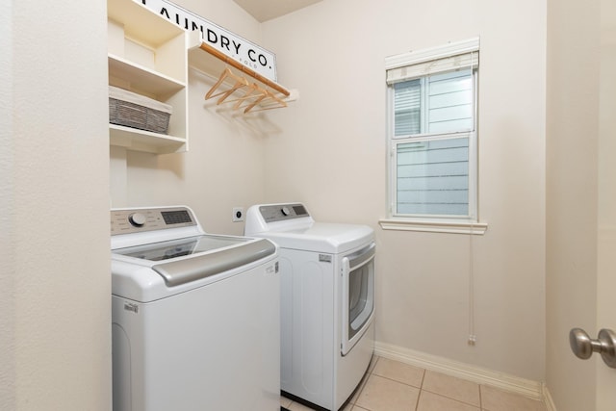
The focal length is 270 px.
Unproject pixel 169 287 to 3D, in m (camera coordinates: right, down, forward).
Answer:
(-0.42, 0.25, 0.82)

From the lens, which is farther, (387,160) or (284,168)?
(284,168)

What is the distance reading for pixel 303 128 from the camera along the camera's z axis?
7.59 ft

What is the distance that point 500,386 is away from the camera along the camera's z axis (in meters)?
1.71

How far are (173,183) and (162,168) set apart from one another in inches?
4.5

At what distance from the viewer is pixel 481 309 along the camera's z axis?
5.78ft

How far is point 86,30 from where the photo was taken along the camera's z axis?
2.25 feet

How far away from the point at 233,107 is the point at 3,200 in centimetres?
183

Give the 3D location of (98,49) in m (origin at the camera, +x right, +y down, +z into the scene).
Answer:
(-0.55, -0.41, 0.72)

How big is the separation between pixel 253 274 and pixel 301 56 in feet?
6.47

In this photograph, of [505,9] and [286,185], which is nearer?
[505,9]

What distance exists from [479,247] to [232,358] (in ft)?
5.25

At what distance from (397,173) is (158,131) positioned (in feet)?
5.23

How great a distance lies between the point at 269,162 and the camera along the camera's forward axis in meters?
2.50

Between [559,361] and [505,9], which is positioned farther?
[505,9]

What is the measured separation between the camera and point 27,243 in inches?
22.3

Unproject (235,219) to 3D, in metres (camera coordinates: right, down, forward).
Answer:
(-0.59, 0.12, 2.22)

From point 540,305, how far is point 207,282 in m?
1.90

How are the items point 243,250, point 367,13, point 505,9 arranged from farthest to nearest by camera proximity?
1. point 367,13
2. point 505,9
3. point 243,250

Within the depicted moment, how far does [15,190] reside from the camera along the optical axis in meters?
0.54

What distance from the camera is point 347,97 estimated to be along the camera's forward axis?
213cm

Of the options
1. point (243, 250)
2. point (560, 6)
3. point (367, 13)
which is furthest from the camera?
point (367, 13)

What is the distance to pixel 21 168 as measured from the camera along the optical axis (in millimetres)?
554
